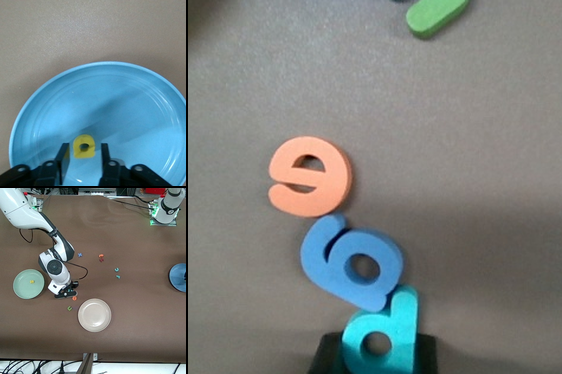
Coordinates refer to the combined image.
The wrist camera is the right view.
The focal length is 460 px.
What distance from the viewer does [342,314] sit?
0.517 feet

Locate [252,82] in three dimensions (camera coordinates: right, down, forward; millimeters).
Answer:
(-40, -34, 155)

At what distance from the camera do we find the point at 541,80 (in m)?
0.143

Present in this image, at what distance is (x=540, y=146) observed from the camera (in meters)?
0.145

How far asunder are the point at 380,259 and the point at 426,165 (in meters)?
0.034

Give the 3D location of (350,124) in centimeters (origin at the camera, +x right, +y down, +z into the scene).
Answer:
(-0.8, -2.0, 15.2)

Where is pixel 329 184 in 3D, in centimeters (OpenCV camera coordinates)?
(-1.4, -0.1, 14.4)

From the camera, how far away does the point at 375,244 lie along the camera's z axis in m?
0.145

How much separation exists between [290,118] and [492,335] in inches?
3.92

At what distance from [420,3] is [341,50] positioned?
0.098 feet

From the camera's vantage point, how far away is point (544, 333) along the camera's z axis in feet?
0.491

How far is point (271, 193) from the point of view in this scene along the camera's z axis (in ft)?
0.485

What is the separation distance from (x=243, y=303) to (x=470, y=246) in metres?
0.081

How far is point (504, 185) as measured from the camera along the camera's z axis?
0.483 feet

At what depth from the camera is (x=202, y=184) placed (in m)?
0.160

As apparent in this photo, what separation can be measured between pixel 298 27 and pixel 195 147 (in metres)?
0.053

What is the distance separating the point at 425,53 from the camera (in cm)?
14.7

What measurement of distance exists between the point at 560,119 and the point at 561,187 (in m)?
0.022
